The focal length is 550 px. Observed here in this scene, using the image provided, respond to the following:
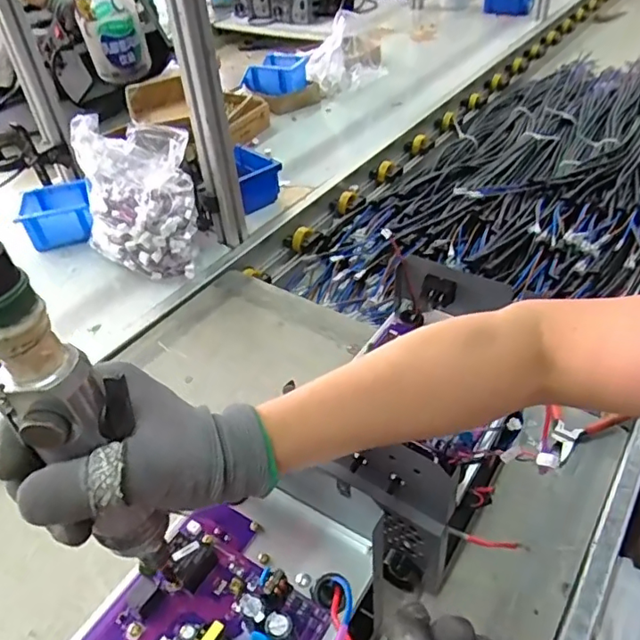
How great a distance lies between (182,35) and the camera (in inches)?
28.25

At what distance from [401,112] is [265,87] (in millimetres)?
363

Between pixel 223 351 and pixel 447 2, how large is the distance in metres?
1.707

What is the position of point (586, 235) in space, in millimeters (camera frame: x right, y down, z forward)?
(448, -142, 928)

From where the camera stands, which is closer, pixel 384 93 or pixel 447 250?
pixel 447 250

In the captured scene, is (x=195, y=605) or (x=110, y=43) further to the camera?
(x=110, y=43)

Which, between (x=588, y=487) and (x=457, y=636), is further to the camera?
(x=588, y=487)

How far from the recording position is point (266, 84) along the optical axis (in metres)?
1.355

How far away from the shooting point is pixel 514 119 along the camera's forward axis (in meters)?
1.408

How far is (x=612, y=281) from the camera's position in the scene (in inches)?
34.50

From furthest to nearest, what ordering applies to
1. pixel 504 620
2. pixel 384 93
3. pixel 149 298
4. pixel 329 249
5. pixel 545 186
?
pixel 384 93 → pixel 545 186 → pixel 329 249 → pixel 149 298 → pixel 504 620

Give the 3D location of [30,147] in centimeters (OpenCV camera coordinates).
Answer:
(-54.7, -32.6, 104.3)

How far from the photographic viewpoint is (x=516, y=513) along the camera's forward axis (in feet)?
1.784

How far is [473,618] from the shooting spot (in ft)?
1.601

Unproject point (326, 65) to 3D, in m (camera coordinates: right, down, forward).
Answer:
(0.016, -0.625, 1.356)

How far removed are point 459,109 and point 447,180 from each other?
33.3cm

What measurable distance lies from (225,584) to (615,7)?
2.552 m

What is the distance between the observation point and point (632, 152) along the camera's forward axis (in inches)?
48.57

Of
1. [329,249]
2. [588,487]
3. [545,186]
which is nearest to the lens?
[588,487]

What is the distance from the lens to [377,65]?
1.431 metres

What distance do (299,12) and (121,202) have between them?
1466 millimetres

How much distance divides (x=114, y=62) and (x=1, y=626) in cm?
56.7

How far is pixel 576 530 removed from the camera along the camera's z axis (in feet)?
1.739
